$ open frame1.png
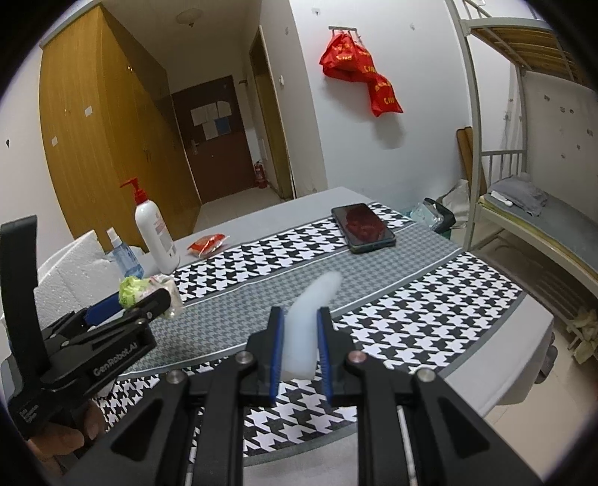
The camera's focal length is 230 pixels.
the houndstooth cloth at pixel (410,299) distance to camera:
0.24 m
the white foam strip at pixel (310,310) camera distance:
0.13 m
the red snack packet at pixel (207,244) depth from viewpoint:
0.42 m
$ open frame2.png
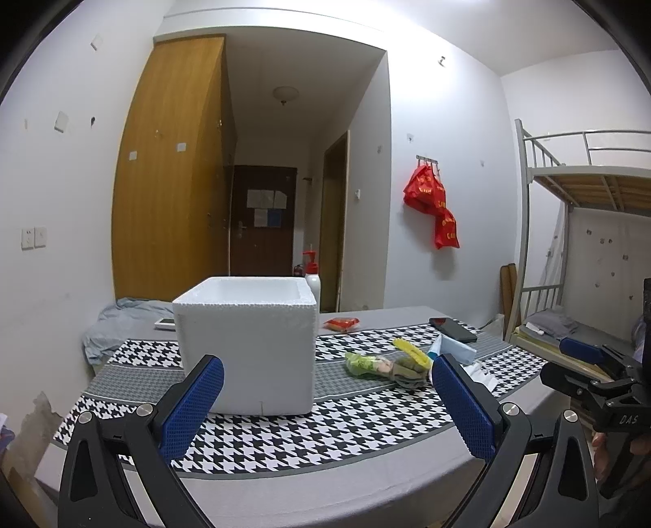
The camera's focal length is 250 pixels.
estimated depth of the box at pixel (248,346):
0.28 m
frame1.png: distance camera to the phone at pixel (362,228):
0.38 m
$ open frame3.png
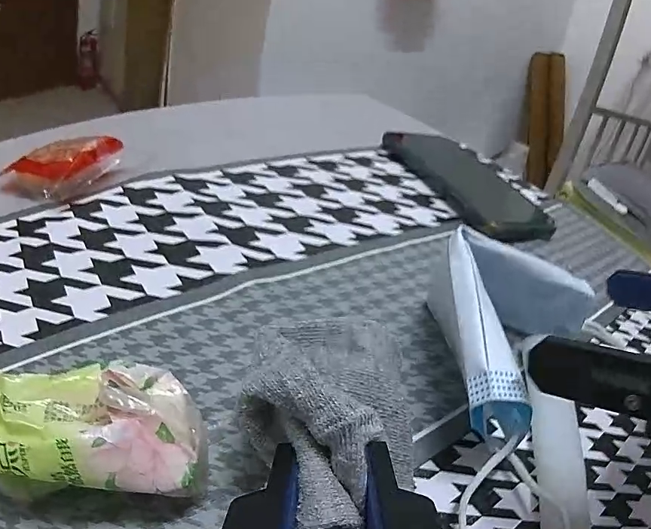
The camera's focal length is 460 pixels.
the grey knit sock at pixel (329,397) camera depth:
0.11 m
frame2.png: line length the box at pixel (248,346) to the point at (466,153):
2.22 m
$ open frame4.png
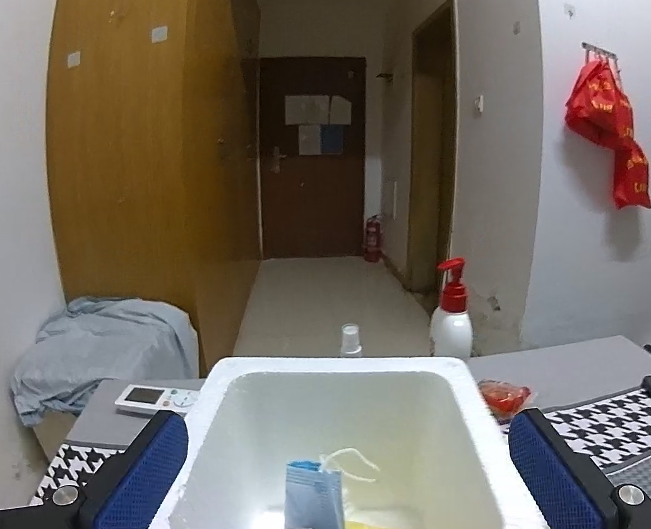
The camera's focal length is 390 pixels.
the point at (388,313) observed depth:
2.63 m
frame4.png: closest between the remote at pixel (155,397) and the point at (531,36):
The remote at pixel (155,397)
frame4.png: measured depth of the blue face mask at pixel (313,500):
0.21 m
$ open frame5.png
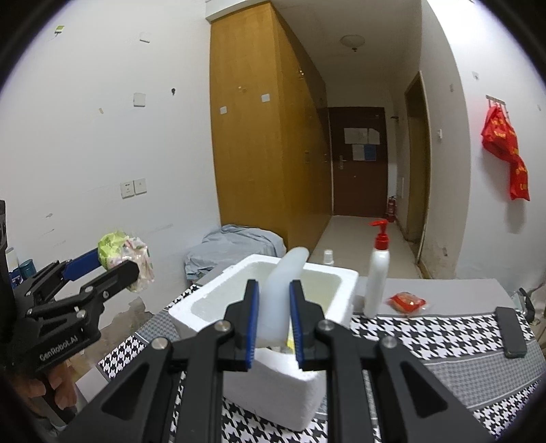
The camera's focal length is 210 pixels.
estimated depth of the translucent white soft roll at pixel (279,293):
0.12 m
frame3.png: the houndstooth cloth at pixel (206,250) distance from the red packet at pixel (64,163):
0.12 m
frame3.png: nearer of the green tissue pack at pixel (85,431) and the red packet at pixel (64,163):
The green tissue pack
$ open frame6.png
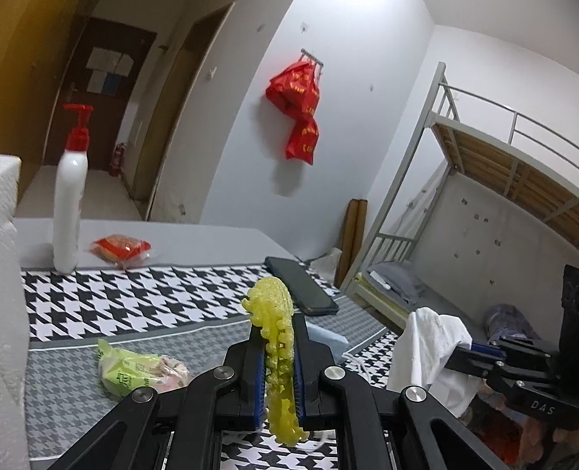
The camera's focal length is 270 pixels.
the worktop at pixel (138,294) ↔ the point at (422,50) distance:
3.06 m
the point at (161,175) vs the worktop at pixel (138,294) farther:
The point at (161,175)
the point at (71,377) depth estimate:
0.14 m
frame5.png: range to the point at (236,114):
1.39 m
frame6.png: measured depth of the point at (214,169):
1.36 m
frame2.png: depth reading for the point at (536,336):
1.13 m
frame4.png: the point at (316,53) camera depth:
3.49 m
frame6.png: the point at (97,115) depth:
2.55 m
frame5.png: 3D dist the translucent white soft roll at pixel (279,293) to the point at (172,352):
0.07 m
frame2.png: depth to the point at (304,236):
4.10 m
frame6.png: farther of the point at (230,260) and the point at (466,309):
The point at (466,309)
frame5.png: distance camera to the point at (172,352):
0.06 m
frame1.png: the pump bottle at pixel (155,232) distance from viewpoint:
0.36 m
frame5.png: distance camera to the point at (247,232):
1.57 m
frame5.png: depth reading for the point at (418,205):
2.24 m
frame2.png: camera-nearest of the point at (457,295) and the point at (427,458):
The point at (427,458)
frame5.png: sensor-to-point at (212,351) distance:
0.06 m
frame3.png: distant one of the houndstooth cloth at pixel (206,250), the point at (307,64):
The point at (307,64)
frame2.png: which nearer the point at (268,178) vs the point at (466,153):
The point at (466,153)
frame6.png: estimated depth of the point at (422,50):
1.99 m
